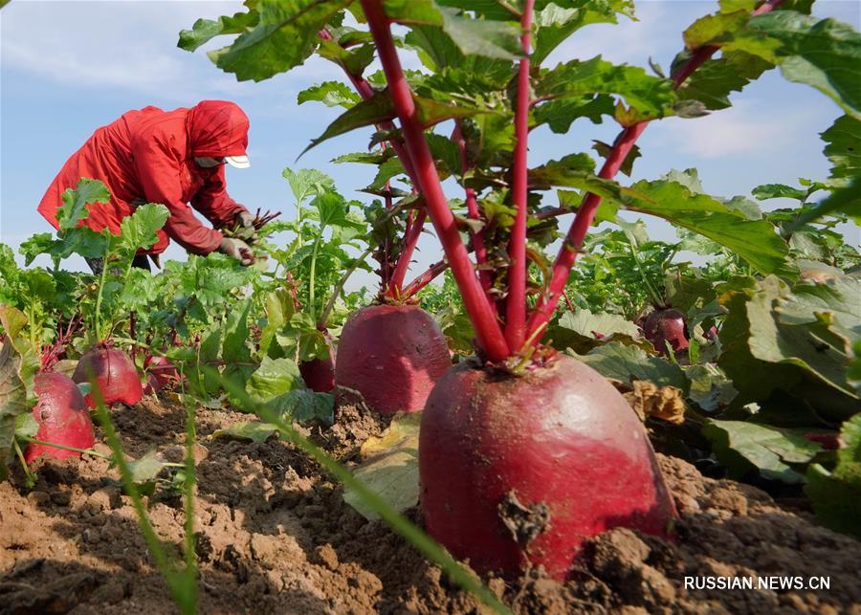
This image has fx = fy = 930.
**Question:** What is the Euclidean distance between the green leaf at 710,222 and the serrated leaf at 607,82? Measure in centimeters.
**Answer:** Approx. 11.3 cm.

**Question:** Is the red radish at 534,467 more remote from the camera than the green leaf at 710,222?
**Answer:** No.

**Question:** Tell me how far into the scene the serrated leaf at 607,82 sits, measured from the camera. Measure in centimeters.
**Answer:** Approx. 42.7 cm.

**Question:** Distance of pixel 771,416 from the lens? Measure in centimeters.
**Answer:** Approx. 49.0 cm.

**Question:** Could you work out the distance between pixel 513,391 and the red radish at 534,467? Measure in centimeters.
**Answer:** Approx. 3.5 cm.

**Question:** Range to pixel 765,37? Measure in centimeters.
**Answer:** Approx. 41.9 cm.

